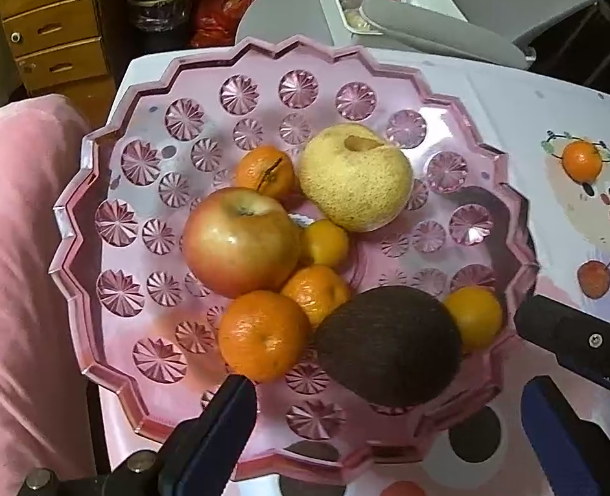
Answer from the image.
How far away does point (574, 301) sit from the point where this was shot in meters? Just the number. 0.280
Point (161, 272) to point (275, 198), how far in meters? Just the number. 0.085
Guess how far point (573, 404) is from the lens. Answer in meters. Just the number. 0.241
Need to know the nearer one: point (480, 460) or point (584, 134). point (480, 460)
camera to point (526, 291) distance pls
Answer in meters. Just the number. 0.203
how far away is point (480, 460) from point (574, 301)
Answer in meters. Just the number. 0.162
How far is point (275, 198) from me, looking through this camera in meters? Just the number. 0.256
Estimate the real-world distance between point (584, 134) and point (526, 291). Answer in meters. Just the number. 0.323
